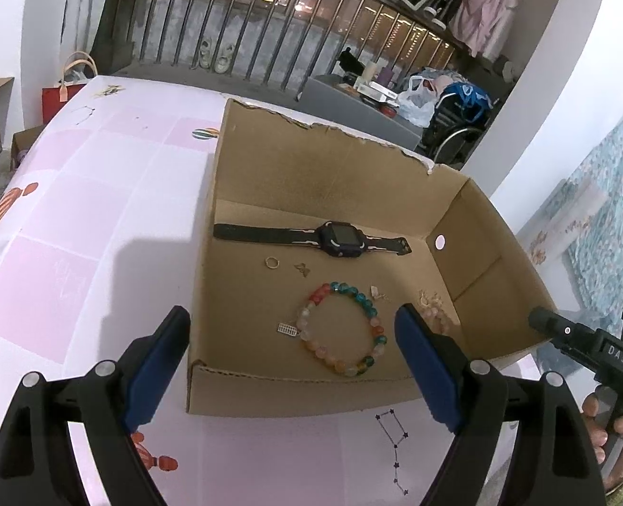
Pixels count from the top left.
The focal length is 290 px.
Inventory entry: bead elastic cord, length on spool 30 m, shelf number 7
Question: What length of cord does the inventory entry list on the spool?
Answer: The entry lists 30 m of cord on the spool.

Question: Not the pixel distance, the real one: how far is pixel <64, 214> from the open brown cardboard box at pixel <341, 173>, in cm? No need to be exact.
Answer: 28 centimetres.

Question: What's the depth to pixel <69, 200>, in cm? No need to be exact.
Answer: 21 centimetres.

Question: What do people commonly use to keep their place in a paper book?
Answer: A bookmark

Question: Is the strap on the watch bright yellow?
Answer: No, it's black

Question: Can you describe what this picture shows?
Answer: A gripper is positioned around an open cardboard box holding a watch, a beaded bracelet and small trinkets, on a pink-and-white checked cloth.

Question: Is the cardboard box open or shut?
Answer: Open

